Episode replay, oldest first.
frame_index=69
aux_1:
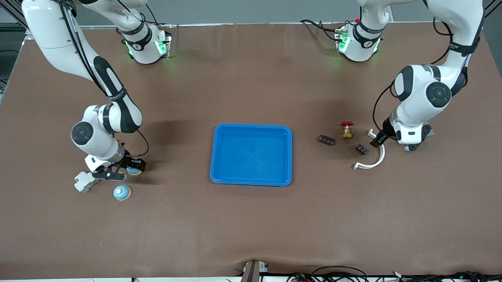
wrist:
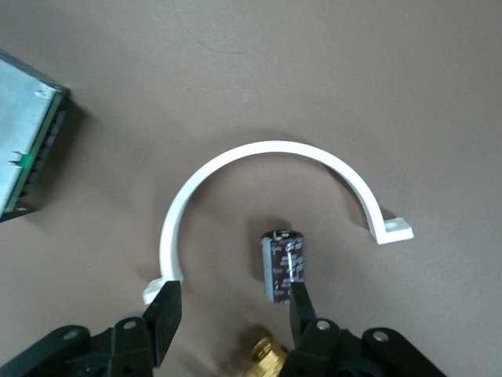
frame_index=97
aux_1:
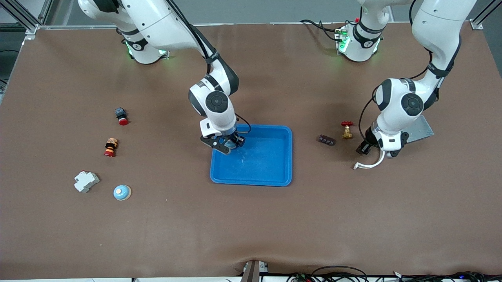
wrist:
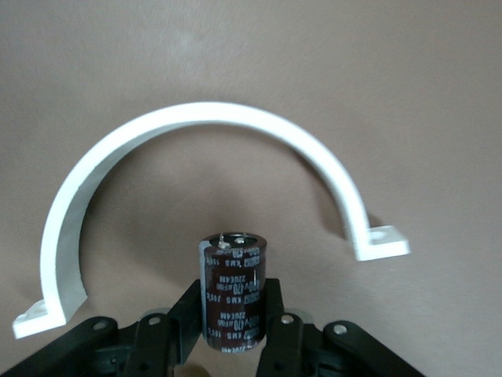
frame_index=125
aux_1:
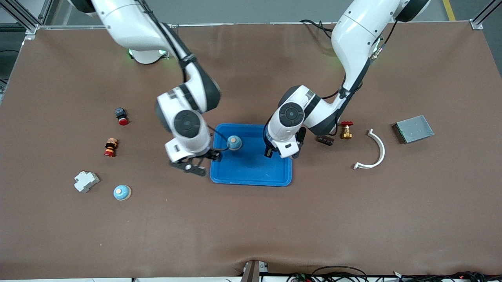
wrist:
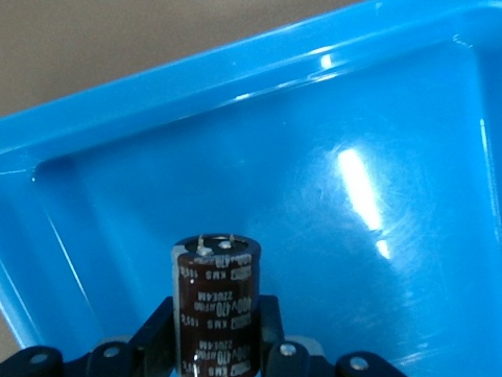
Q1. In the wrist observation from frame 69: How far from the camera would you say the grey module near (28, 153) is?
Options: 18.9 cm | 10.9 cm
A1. 18.9 cm

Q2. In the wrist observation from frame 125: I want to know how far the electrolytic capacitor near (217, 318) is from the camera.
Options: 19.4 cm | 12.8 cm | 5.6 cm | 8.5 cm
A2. 12.8 cm

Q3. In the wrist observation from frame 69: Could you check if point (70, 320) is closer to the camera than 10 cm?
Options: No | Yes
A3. No

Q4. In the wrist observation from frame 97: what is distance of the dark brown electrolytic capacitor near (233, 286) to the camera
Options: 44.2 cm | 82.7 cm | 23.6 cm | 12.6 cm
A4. 12.6 cm

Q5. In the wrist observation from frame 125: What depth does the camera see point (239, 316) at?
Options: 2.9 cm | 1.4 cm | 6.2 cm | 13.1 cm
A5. 13.1 cm

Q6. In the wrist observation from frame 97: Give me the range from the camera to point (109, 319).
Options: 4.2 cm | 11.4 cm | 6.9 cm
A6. 11.4 cm

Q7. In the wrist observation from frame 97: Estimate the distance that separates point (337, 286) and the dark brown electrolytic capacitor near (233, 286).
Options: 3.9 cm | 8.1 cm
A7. 8.1 cm

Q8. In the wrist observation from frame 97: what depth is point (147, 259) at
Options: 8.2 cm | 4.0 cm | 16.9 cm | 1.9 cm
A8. 16.9 cm

